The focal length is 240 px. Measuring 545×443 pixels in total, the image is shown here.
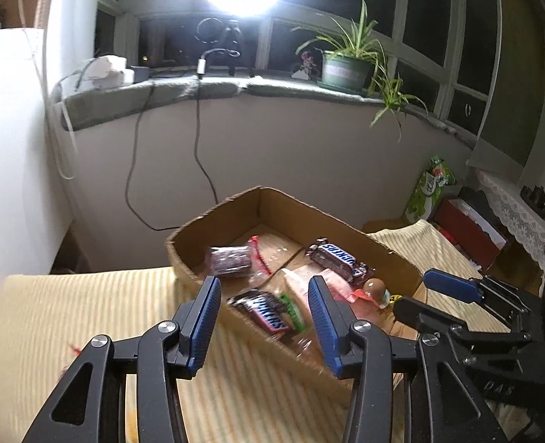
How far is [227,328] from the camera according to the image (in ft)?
0.718

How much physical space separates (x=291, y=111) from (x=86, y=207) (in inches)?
21.96

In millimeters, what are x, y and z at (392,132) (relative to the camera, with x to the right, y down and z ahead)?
(368, -269, 613)

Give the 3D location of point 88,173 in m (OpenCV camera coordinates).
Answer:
(-0.421, -0.111, 0.411)

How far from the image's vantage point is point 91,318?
0.614 feet

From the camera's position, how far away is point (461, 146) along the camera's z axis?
73.5cm

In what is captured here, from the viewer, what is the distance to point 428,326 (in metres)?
0.104

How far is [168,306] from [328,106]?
53.3cm

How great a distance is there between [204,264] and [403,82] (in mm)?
1708

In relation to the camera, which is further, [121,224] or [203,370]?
[121,224]

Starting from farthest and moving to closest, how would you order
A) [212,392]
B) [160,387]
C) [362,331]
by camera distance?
[212,392] > [362,331] > [160,387]

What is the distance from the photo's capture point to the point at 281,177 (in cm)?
60.0

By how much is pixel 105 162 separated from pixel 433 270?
1.946 feet

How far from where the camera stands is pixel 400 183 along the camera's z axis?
29.93 inches

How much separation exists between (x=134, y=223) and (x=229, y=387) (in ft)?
1.631

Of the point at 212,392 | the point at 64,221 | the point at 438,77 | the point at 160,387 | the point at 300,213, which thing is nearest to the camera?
the point at 160,387

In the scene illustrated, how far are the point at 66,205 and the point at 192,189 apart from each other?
35.1 centimetres

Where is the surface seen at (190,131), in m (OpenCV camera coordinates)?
(-0.173, -0.190, 0.454)

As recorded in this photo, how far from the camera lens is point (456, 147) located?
0.732 meters

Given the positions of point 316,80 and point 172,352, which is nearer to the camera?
point 172,352

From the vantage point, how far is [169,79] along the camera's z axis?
0.406 m

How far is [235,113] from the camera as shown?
0.464m

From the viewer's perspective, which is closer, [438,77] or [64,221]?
[64,221]
